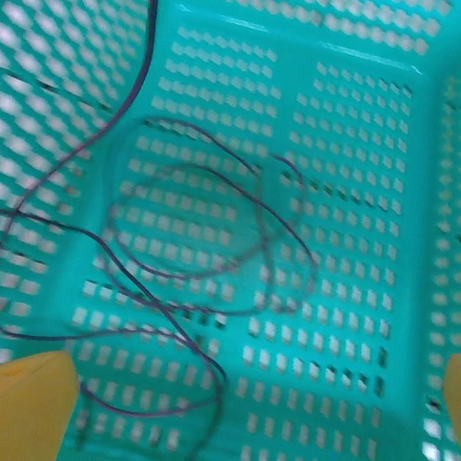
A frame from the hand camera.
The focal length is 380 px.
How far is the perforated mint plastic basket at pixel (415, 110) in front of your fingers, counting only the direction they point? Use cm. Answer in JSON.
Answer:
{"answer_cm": 20.3}
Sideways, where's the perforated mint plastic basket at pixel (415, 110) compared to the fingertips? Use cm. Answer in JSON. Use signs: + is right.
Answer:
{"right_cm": 10.9}
